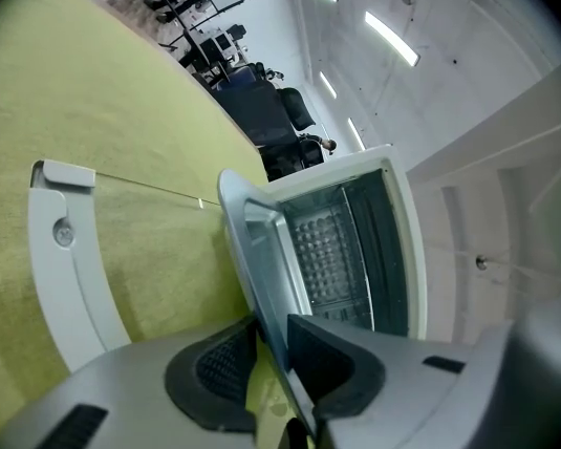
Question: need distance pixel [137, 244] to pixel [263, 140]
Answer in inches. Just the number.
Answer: 38.2

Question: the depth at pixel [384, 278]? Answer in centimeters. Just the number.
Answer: 25.5

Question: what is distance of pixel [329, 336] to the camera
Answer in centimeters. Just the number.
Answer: 6.5

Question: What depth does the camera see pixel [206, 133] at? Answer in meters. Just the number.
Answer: 0.257

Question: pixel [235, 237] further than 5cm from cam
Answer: yes

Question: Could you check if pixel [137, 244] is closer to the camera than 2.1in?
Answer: no

